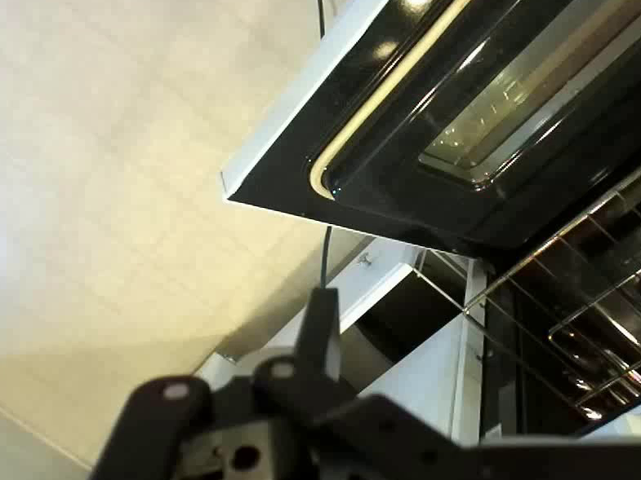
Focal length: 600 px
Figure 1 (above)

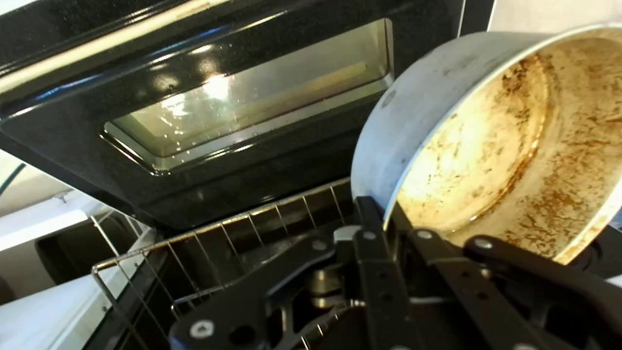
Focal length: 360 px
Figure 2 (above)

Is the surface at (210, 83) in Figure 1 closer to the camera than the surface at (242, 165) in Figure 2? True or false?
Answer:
false
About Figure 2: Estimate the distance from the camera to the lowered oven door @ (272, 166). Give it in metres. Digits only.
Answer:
0.62
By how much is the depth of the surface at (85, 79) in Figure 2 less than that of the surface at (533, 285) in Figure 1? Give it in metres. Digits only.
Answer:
0.41
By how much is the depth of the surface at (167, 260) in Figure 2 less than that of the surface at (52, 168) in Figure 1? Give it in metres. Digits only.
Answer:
0.89
